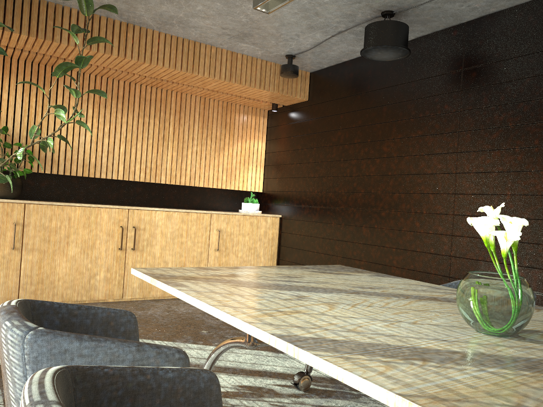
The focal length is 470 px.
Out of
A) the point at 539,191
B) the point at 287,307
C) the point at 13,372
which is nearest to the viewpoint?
the point at 13,372

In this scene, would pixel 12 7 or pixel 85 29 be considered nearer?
pixel 85 29

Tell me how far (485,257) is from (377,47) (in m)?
2.35

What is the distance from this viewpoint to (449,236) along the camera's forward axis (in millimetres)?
4995

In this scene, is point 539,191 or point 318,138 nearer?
point 539,191

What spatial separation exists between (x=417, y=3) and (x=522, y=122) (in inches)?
60.4

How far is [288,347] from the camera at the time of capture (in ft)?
5.22

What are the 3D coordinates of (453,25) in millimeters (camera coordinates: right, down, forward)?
(1978, -1938, 5107)

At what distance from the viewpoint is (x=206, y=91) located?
713cm

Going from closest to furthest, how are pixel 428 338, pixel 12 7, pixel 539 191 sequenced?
pixel 428 338, pixel 539 191, pixel 12 7

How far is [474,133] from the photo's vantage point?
4826mm

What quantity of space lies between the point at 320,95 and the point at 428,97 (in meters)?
1.99

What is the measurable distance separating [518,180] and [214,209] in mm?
4771

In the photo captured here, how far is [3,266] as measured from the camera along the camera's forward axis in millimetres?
5497

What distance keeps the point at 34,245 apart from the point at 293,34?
4.03 meters

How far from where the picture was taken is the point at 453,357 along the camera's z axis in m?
1.56

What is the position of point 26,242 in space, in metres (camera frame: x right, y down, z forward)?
(-2.93, 0.47, 5.62)

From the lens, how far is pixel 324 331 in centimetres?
178

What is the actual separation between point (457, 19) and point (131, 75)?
4158mm

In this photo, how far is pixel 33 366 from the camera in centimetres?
154

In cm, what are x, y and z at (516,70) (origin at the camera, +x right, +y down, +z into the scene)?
(234, -127, 449)

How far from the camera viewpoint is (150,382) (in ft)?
4.65

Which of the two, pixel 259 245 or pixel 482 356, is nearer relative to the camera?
pixel 482 356
